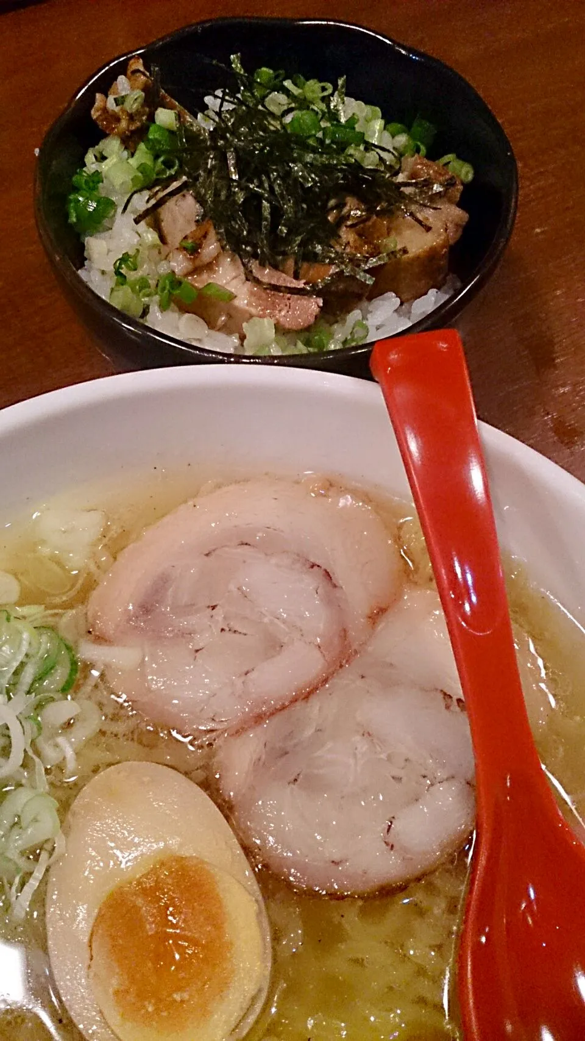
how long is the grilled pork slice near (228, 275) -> 4.9 cm
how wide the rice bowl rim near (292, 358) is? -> 12.0 cm
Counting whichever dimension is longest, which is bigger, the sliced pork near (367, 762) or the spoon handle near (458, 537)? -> the spoon handle
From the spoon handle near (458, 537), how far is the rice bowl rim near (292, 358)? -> 6.1 cm
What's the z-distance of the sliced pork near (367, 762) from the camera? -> 25.5 cm
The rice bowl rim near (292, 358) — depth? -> 27.3 cm
